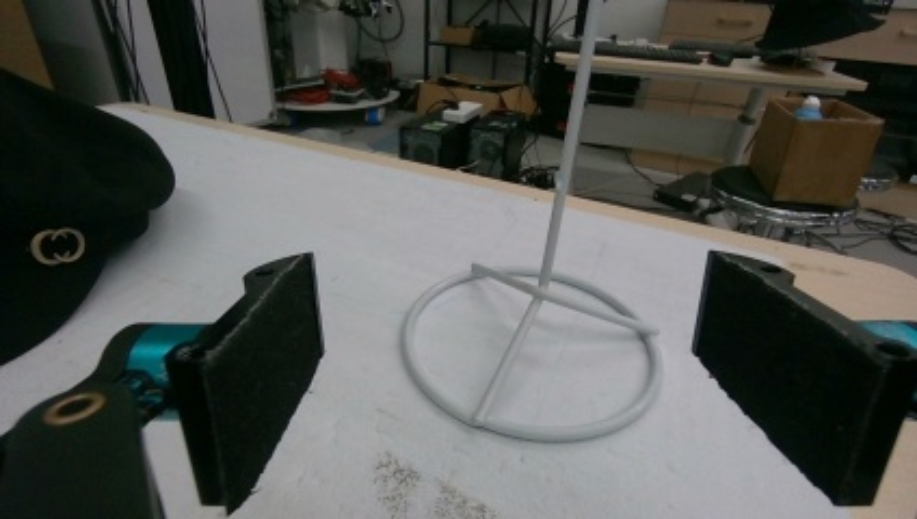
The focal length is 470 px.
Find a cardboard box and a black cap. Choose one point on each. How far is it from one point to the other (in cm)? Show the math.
Cardboard box: pixel (809, 154), depth ≈ 96.6 cm
Black cap: pixel (87, 176), depth ≈ 26.9 cm
Gap in the image plane ≈ 95.8 cm
Depth gap = 96.6 − 26.9 = 69.7 cm
Distance = √(gap in the image plane² + depth gap²) = √(95.8² + 69.7²) = 118.5 cm
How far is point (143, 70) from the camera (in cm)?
160.5
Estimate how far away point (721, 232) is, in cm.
39.7
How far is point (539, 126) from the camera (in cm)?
275.9
